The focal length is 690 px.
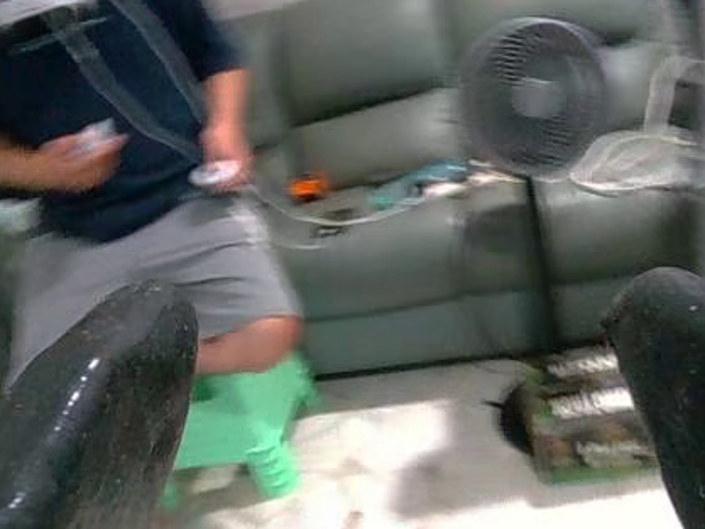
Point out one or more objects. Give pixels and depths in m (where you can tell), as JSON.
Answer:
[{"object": "grey sofa", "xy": [381, 61]}, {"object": "fan", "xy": [535, 93], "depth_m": 1.030}, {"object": "seated person", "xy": [110, 161], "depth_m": 1.121}]

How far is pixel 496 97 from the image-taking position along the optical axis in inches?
41.14

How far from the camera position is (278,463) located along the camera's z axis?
4.458 ft

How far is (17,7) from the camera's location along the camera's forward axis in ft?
3.35

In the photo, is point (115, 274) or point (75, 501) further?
point (115, 274)

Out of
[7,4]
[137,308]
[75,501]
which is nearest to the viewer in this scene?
[75,501]

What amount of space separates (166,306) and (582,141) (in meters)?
1.03

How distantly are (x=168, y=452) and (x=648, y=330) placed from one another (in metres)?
0.07

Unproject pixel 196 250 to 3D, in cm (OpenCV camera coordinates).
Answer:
(-26.4, -2.3, 117.0)

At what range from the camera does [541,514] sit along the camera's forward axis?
1.16 m

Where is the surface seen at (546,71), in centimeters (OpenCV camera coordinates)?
(29.0, -28.7, 101.6)

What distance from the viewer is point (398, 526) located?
47.90 inches

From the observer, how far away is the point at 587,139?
3.373 feet

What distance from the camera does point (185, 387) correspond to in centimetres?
10.0

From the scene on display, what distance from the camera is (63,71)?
3.489ft

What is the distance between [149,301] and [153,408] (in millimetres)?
14

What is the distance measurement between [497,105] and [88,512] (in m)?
1.05
